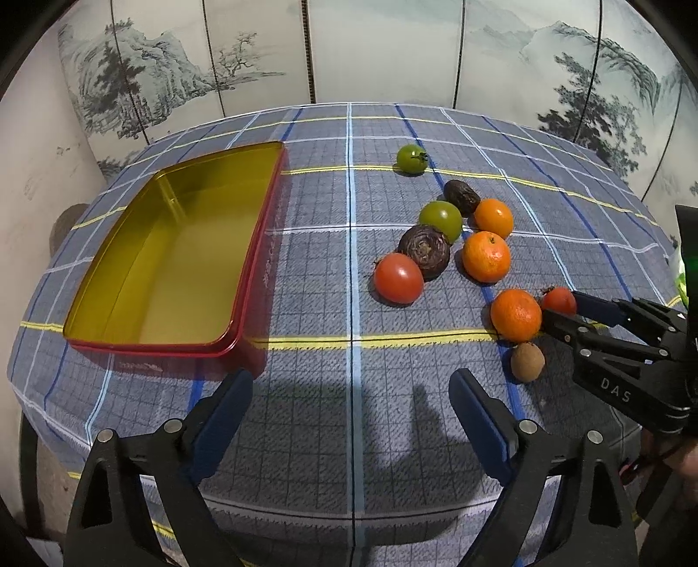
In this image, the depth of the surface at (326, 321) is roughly 17.9 cm.
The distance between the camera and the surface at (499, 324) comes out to 15.4 cm.
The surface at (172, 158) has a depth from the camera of 38.8 cm.
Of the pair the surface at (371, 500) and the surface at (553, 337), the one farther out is the surface at (553, 337).
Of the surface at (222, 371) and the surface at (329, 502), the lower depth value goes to the surface at (329, 502).
